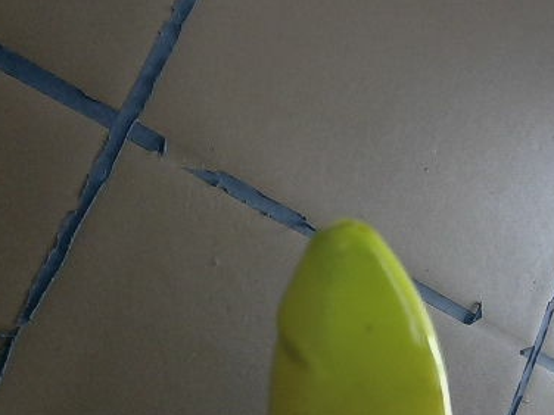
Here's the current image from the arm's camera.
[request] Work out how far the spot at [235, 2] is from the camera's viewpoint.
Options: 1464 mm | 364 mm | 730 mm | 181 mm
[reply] 364 mm
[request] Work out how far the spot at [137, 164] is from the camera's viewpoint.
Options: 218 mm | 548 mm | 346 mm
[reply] 346 mm
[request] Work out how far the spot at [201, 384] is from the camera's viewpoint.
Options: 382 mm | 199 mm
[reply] 382 mm
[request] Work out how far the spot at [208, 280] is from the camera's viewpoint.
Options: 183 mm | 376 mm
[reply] 376 mm
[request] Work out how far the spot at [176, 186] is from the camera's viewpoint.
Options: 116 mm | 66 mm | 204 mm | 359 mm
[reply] 359 mm
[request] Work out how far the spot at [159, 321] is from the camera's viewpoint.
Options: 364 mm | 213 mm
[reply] 364 mm
